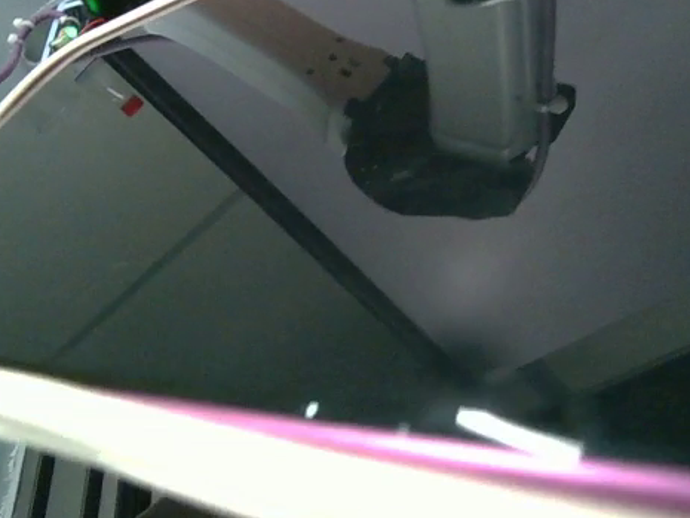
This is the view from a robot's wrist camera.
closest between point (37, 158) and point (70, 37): point (37, 158)
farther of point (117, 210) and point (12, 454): point (12, 454)
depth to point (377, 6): 2.7 in
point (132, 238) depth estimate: 2.7 in
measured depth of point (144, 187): 3.0 in
